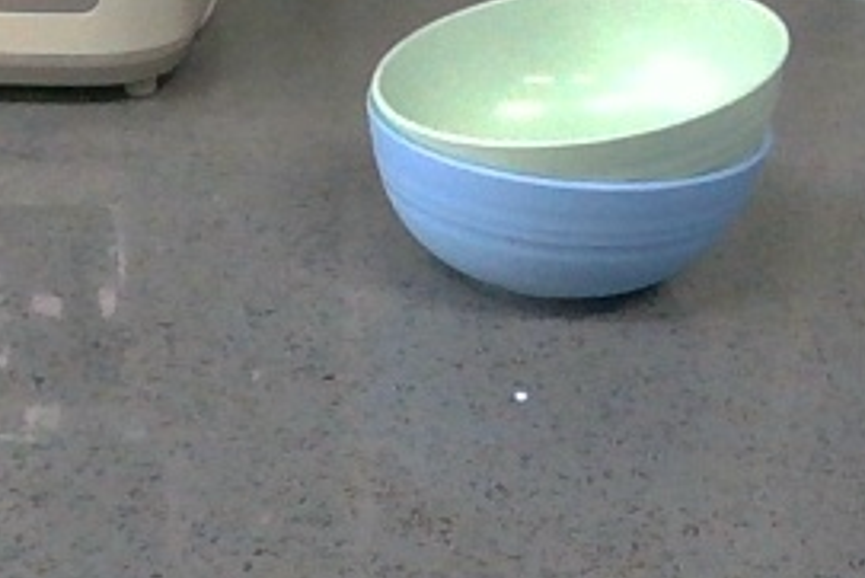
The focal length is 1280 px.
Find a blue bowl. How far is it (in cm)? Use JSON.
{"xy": [541, 237], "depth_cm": 39.1}
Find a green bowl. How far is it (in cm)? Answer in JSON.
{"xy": [627, 78], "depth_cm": 47.4}
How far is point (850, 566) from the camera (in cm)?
31.7
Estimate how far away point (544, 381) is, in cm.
38.6
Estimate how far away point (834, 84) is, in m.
0.66
